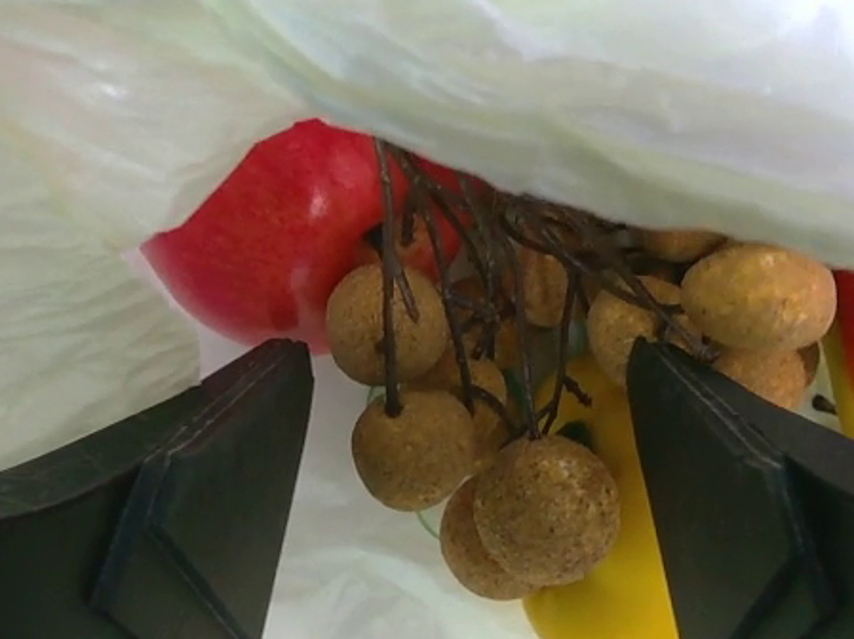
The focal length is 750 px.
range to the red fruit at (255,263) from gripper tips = 1.7 in
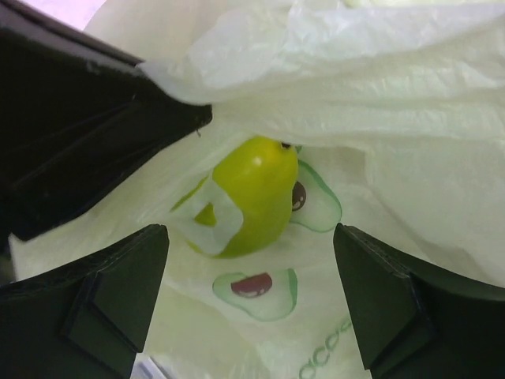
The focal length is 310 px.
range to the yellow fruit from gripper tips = 1.1 in
